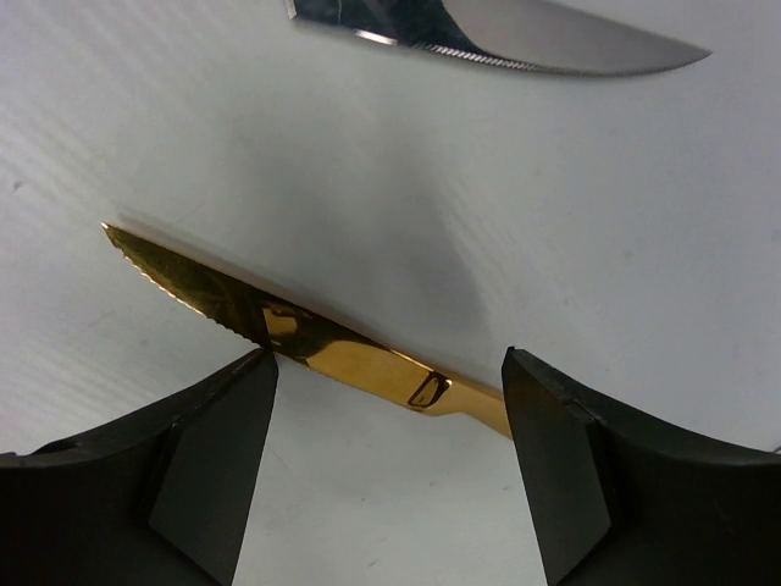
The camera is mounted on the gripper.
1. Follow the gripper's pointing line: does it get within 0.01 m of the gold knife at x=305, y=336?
no
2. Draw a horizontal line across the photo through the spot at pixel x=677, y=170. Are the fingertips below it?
yes
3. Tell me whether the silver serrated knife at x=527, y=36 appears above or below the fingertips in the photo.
above
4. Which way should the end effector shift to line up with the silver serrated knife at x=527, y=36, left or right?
right
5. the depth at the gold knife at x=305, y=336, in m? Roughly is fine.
0.15 m
